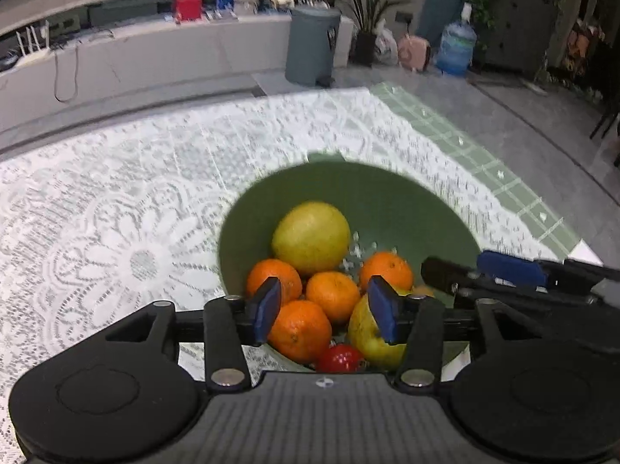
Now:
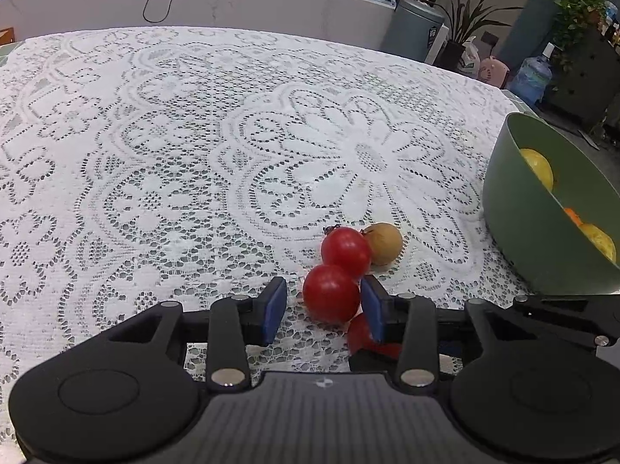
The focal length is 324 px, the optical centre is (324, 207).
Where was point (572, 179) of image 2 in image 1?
[398, 208]
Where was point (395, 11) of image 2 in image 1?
[291, 21]
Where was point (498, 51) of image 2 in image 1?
[415, 27]
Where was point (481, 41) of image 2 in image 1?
[395, 21]
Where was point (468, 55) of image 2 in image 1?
[382, 41]
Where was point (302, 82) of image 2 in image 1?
[110, 190]
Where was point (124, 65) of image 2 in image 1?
out of view
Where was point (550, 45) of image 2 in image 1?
[467, 6]
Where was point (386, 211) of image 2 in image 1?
hidden
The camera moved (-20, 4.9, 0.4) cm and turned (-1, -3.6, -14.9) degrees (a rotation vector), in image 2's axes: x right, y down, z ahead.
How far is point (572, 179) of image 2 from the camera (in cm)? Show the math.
Same point in image 1: (398, 208)
Lens distortion: too large to triangulate
Depth by eye ~ 29.0 cm
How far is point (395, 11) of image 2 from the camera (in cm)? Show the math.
Same point in image 1: (291, 21)
Lens distortion: too large to triangulate
Depth by eye ~ 146.2 cm
